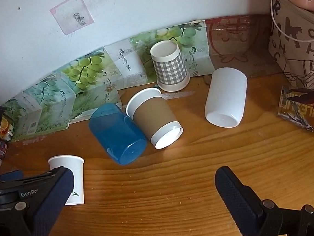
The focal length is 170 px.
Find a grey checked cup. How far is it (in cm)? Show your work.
Location: (170, 66)
Edges: (154, 69), (185, 62)
Size in the image = √((185 - 154)² + (69 - 62)²) = 32 px
Actual size ≈ 5.8 cm
Distance from the camera = focal length · actual size / size in the image = 170 · 5.8 / 32 = 30.8 cm
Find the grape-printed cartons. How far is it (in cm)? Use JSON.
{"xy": [87, 87], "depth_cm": 43.6}
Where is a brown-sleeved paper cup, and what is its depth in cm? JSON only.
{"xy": [154, 122], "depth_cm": 25.3}
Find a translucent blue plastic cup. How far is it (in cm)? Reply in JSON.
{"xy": [119, 135], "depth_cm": 26.6}
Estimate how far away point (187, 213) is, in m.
0.22
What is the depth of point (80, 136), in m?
0.37
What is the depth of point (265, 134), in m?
0.23
